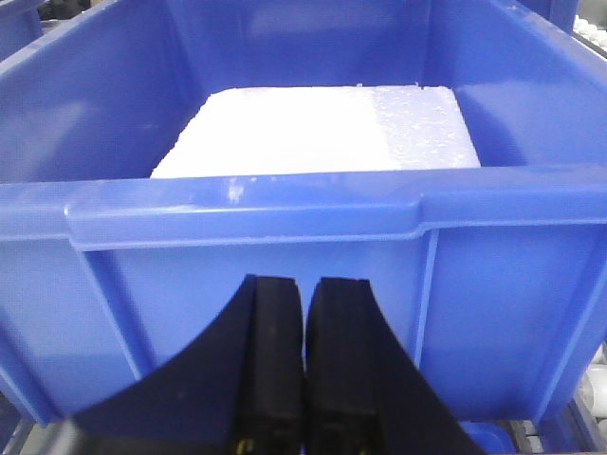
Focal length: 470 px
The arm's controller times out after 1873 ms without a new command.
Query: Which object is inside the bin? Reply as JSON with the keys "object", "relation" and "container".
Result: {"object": "white block", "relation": "in", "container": "bin"}
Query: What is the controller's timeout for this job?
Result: The controller's timeout is 1873 ms.
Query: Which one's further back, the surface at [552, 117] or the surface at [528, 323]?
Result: The surface at [552, 117].
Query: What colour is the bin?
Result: Blue
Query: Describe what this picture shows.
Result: A close view of an open plastic bin with a pale block inside it, and dark gripper fingers reaching in from the bottom edge.
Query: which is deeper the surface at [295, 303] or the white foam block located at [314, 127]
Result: The white foam block located at [314, 127].
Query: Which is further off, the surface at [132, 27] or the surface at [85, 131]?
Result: The surface at [132, 27].
